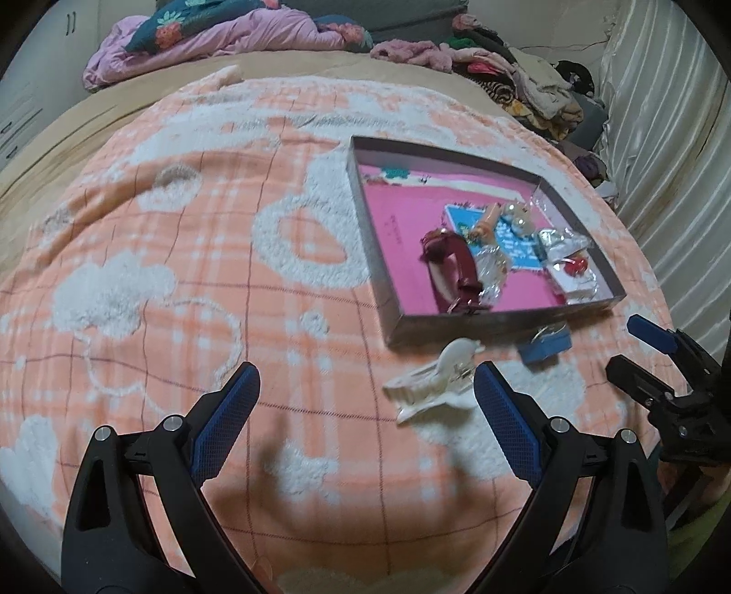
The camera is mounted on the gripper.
How much farther the pink floor seen at column 402, row 255 is than the small blue box seen at column 546, row 344 from the camera: 4.8 cm.
Of the spot at pixel column 217, row 297 and the spot at pixel column 559, row 98, the camera is closer to the spot at pixel column 217, row 297.
Along the optical axis, the spot at pixel column 252, row 182 is offset behind the spot at pixel column 130, row 237 by 5.9 cm.
For the spot at pixel column 279, row 174 versus the spot at pixel column 381, row 279, the deeper object is the spot at pixel column 279, row 174.
The spot at pixel column 281, row 73 sits 58.9 cm from the camera.
